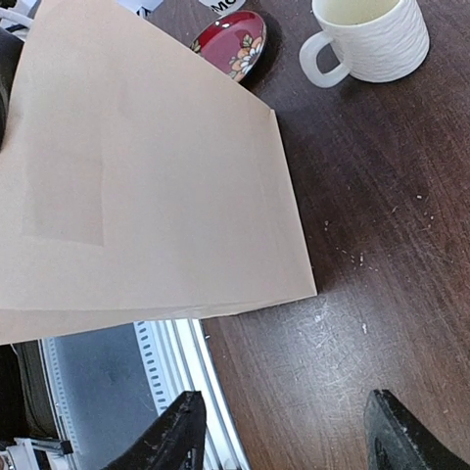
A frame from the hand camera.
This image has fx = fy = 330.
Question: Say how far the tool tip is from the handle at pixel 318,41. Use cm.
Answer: Approx. 28.4 cm

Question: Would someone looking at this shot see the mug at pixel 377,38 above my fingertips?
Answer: Yes

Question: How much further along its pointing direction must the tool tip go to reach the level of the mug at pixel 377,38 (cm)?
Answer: Approx. 22.3 cm

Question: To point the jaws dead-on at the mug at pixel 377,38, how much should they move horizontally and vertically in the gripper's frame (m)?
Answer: 0.081 m to the right / 0.141 m up

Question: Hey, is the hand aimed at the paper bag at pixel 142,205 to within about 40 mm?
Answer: No

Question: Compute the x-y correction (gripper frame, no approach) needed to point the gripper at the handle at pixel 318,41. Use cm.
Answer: 3.3 cm to the right / 13.8 cm up

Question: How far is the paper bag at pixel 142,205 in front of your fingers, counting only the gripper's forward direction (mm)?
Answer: Approx. 84 mm

